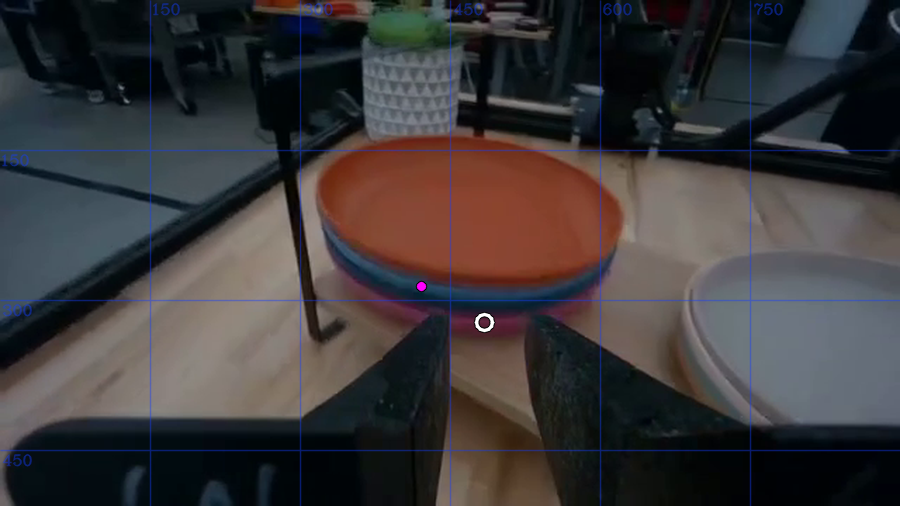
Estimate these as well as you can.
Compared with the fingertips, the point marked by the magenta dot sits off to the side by 1.1 inches to the left.
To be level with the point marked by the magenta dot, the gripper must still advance 4.6 inches.
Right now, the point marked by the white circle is 5.3 inches from the gripper tips.
